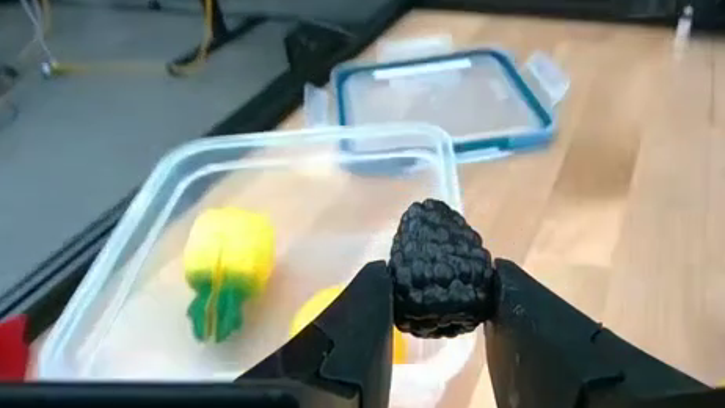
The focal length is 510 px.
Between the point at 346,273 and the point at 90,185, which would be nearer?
the point at 346,273

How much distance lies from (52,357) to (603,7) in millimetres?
581

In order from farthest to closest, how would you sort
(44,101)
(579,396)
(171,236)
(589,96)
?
(44,101) → (589,96) → (171,236) → (579,396)

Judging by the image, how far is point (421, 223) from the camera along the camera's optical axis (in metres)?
0.105

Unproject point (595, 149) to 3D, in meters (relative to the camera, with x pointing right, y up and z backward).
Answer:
(0.173, 0.040, -0.365)

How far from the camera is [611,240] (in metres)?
0.296

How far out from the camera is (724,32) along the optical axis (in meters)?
0.482

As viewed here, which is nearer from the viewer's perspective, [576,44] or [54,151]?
[576,44]

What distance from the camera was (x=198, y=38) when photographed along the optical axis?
3.061 metres

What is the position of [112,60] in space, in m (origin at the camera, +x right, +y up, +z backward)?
(-1.426, 0.823, -2.978)

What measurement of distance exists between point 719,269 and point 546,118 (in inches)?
6.69

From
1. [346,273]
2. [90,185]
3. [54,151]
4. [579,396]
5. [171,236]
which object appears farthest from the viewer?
[54,151]

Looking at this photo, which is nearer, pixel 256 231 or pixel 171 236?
pixel 256 231

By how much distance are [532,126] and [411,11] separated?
12.04 inches

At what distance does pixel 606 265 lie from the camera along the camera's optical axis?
282 millimetres

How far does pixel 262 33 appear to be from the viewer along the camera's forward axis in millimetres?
2999

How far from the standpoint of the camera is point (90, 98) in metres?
2.630

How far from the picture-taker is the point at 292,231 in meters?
0.341

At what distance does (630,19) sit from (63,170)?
2.197 m

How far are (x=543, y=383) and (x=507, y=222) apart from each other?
0.260m

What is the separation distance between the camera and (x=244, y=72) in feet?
8.528

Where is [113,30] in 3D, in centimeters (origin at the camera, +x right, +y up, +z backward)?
(-160.1, 112.2, -335.9)

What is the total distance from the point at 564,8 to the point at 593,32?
0.053m
